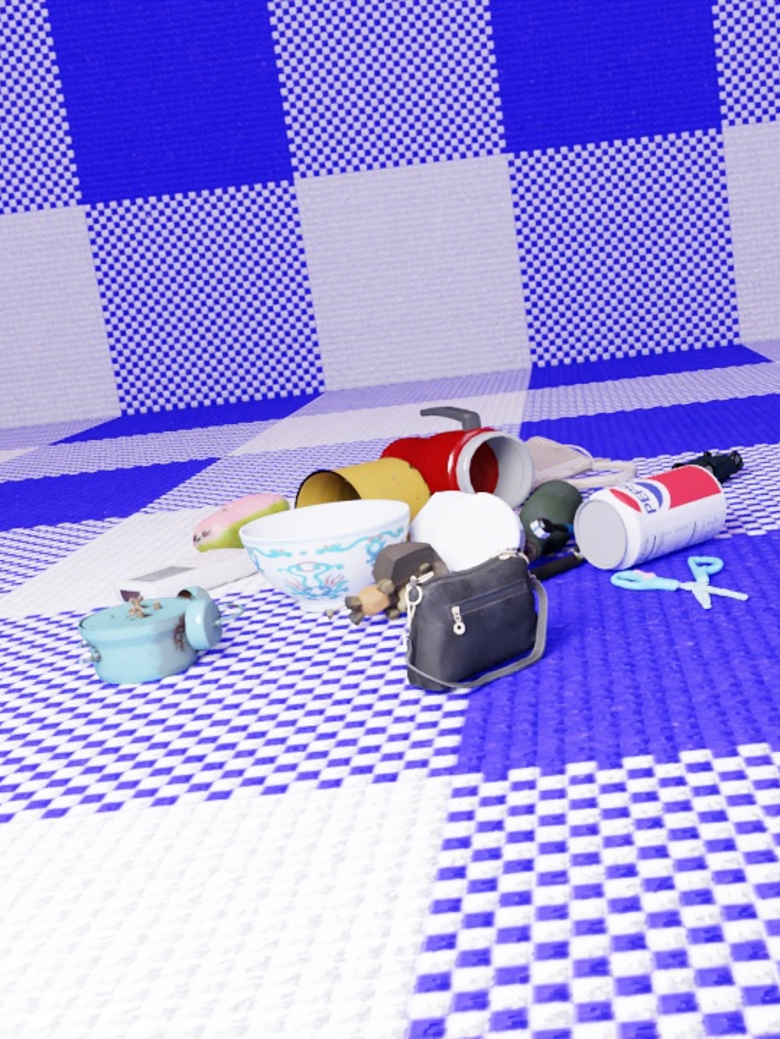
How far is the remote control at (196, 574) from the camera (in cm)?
125.6
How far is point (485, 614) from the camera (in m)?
0.869
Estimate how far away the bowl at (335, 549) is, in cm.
113.4
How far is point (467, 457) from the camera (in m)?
1.271
